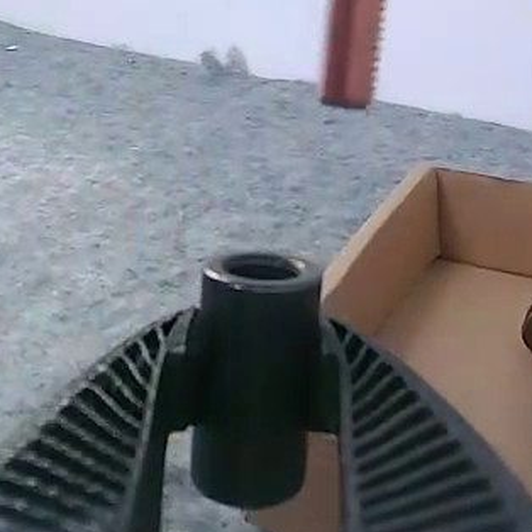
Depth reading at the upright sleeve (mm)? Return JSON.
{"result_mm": 115}
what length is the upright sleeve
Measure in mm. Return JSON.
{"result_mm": 39}
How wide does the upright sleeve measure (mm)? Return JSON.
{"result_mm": 19}
